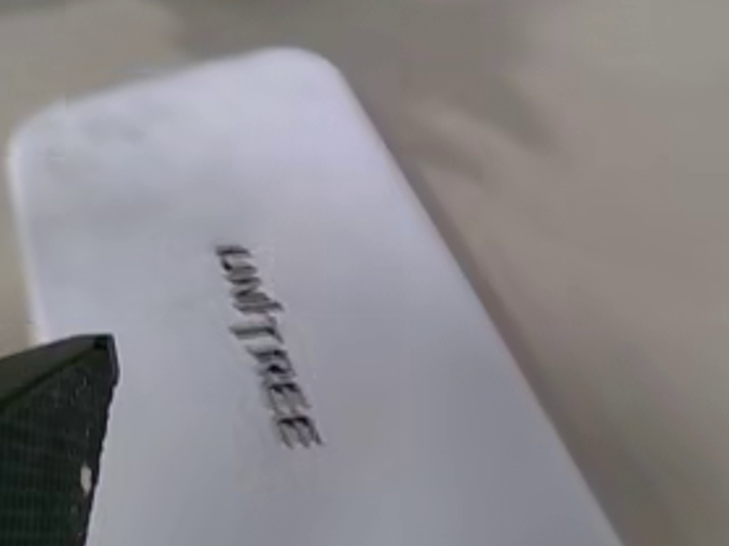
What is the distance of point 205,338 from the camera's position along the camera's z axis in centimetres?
21.7

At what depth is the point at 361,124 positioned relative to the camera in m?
0.267

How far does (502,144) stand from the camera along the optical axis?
0.290 metres

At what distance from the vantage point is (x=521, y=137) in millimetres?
291
